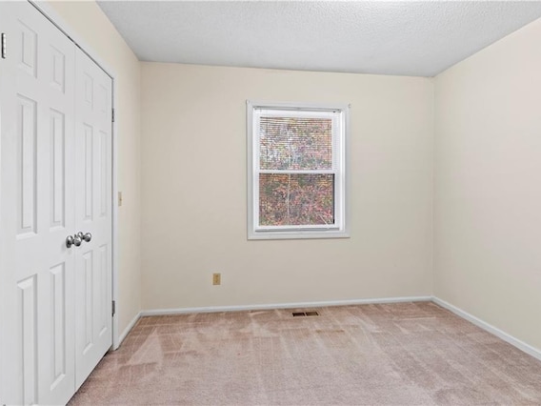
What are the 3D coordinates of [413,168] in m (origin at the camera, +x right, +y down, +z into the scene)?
(1.54, -0.37, 3.49)

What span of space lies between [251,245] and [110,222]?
1390mm

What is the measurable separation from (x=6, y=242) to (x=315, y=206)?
269cm

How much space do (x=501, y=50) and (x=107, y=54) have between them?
307 centimetres

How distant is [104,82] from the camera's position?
2.21 metres

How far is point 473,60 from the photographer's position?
294 centimetres

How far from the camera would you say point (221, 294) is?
3214mm

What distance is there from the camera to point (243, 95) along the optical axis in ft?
10.5

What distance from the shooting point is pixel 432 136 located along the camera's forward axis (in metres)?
3.51

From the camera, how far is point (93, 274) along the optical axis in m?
2.06

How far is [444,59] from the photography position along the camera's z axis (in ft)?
10.0

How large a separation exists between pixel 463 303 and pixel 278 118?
2.55m

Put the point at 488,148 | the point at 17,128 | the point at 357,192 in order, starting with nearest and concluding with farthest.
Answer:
the point at 17,128 → the point at 488,148 → the point at 357,192

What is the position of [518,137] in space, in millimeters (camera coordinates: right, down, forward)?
(1904, -501, 2512)

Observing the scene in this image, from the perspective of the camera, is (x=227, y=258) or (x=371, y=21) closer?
(x=371, y=21)

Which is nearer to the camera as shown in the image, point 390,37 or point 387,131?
point 390,37

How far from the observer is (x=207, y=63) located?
10.1 ft

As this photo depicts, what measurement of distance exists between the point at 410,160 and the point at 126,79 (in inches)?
114

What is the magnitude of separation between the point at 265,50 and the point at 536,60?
6.70 feet

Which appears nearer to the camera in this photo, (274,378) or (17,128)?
(17,128)

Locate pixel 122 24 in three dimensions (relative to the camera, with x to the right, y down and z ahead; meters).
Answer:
(-1.10, -1.32, 2.35)

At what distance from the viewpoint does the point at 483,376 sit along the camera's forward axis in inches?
82.8

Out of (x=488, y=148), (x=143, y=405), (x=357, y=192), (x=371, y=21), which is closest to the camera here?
(x=143, y=405)
